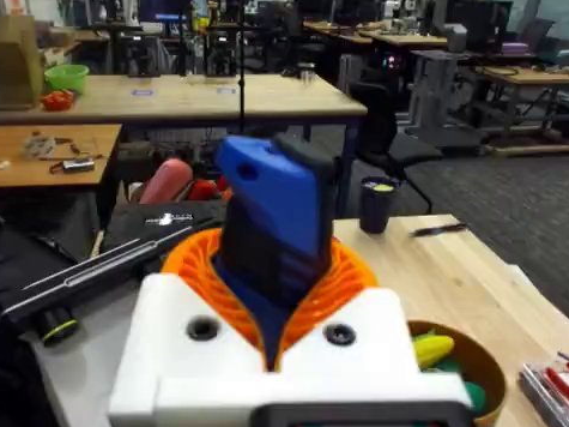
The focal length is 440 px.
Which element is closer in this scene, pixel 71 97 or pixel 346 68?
pixel 71 97

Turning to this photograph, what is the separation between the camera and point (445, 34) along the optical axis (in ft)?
13.188

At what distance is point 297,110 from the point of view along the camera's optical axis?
2159 millimetres

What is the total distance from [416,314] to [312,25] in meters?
5.260

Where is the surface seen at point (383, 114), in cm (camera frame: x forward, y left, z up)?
(243.3, -54.3, 54.4)

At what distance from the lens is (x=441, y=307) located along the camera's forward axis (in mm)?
728

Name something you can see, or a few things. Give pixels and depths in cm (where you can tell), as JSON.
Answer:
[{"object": "bucket", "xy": [477, 356], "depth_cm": 52.1}, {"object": "screwdriver", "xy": [273, 232]}]

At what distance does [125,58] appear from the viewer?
2.798 meters

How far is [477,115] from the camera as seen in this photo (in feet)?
14.697

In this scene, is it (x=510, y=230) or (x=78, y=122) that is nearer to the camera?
(x=78, y=122)

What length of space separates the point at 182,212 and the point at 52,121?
4.504 feet

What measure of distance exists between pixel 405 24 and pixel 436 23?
0.606m

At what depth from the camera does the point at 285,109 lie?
216.2 centimetres

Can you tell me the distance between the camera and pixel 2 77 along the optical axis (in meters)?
1.919

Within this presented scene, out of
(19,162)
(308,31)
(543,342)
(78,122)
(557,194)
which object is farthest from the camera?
(308,31)

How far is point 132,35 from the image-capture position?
2.779 meters

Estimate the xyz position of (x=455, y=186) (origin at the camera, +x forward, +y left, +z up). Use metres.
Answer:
(3.258, -1.240, 0.197)

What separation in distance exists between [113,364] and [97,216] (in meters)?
1.481
